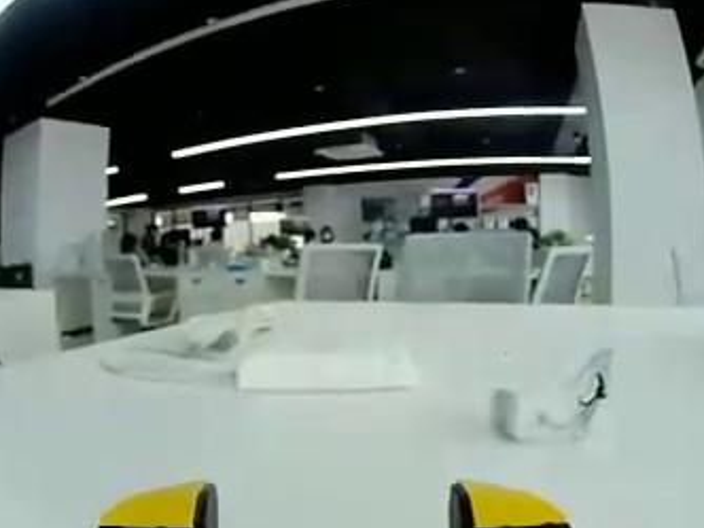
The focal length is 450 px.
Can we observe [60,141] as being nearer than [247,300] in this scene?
No

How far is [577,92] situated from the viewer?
3817 mm

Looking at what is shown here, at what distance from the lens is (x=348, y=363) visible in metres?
0.54

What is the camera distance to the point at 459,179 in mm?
4740

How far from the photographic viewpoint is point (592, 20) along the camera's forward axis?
2.33 meters

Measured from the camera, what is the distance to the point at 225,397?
45.2 cm

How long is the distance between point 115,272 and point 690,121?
4.37 m

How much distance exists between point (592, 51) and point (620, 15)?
1.259 ft

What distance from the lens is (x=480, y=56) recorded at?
3.46m

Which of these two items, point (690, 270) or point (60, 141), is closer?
point (690, 270)

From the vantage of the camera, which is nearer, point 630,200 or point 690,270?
point 690,270

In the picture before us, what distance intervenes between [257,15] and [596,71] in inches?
92.79

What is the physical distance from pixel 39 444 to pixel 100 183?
5105 millimetres

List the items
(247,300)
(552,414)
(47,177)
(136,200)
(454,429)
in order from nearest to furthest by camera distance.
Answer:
(552,414) → (454,429) → (247,300) → (47,177) → (136,200)

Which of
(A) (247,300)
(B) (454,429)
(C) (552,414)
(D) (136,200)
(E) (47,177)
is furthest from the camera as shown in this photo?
(D) (136,200)

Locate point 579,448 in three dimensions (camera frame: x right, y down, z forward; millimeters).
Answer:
(181, 141, 299)

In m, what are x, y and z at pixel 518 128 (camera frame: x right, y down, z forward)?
(1.826, -1.509, 4.546)

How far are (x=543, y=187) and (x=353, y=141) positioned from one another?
2.12 m

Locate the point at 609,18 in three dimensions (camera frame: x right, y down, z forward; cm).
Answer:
(170.2, -165.3, 228.1)

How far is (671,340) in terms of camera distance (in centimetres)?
61.0

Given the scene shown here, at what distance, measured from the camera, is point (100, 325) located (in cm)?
346.5

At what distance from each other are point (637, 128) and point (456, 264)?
6.222 feet

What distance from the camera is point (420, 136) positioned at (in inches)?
190.00
